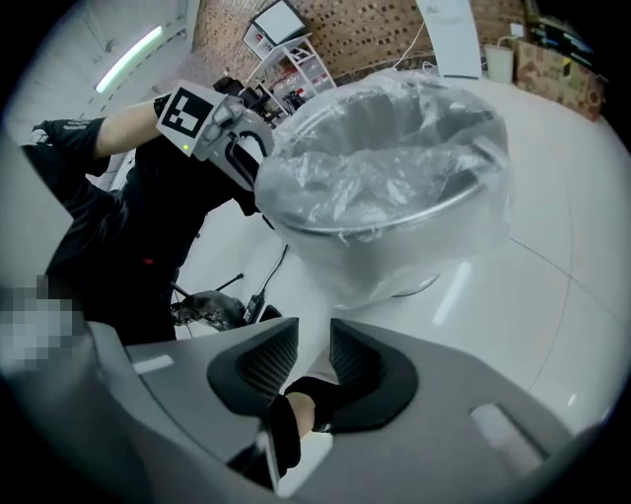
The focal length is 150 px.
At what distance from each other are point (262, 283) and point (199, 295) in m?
0.235

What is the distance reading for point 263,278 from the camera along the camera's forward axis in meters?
0.571

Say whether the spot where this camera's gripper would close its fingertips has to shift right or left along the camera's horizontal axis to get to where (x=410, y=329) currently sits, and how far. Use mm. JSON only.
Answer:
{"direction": "right", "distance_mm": 208}

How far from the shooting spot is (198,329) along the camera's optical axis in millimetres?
650

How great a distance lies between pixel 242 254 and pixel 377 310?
678 millimetres

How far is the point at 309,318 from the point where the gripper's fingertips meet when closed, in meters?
0.334

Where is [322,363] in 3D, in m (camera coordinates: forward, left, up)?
(0.324, -0.020, -0.301)

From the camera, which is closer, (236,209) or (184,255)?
(184,255)

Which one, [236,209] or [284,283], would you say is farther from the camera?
[236,209]

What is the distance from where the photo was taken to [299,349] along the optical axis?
37.3cm

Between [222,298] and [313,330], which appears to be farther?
[222,298]

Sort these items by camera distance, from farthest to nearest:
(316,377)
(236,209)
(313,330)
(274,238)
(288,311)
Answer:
(236,209) → (274,238) → (288,311) → (313,330) → (316,377)

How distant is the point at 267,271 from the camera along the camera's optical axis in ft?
1.887

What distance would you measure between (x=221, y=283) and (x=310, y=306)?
58.9 centimetres

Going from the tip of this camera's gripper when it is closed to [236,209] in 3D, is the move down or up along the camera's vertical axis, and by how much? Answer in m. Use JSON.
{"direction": "up", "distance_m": 0.346}

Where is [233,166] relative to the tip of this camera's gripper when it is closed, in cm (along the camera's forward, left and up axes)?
(10.7, 13.1, 18.8)

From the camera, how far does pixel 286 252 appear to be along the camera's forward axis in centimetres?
56.5

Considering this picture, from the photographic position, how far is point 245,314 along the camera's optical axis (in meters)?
0.505

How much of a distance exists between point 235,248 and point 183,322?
48.9 centimetres

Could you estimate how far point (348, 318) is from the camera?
34.8 centimetres

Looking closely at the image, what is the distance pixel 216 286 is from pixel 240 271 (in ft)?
0.767

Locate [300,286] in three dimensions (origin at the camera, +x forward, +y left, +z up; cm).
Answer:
(46.7, 4.8, -12.9)

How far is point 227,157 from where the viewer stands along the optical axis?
0.200 m

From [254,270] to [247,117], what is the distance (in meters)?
0.566

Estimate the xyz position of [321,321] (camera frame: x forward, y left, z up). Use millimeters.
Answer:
(380, -18, -204)

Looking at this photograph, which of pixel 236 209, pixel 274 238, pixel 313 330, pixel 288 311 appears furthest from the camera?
pixel 236 209

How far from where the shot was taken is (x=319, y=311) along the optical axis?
396 mm
